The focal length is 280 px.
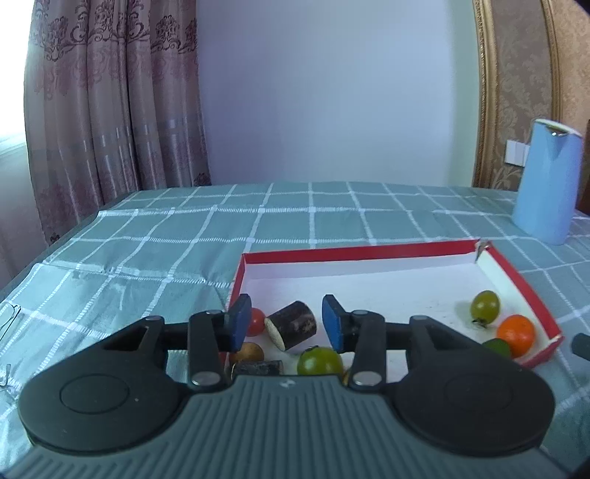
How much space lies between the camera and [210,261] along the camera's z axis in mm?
345

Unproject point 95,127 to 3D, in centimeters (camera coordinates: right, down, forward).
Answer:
(-59.7, -33.1, 65.2)

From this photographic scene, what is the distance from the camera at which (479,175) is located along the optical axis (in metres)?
0.801

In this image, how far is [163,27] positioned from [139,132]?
0.498 m

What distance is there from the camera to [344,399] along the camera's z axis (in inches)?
2.09

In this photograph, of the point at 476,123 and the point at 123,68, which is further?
the point at 476,123

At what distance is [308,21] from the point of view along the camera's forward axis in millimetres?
852

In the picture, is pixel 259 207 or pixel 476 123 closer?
pixel 259 207

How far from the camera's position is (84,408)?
3.9 centimetres

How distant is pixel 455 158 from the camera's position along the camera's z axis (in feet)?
2.965

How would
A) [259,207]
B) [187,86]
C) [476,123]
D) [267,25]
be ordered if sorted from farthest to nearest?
1. [187,86]
2. [267,25]
3. [476,123]
4. [259,207]

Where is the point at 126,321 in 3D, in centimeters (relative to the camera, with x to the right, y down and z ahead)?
(-16.8, 9.1, 24.2)

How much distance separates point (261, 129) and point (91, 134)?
696mm

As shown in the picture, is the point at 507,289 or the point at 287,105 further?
the point at 287,105

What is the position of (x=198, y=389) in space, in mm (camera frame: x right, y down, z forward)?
(-22, 38, 56)

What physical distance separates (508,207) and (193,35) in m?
1.366

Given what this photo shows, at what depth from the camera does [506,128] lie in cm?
69.8

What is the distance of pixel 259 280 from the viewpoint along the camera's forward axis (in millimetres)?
301

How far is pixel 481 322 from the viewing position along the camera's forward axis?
0.208 metres

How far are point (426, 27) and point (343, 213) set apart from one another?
89.4 centimetres

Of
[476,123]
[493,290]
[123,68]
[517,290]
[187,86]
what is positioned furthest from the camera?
[187,86]

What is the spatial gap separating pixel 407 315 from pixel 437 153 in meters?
0.918

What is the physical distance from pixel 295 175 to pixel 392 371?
1045mm
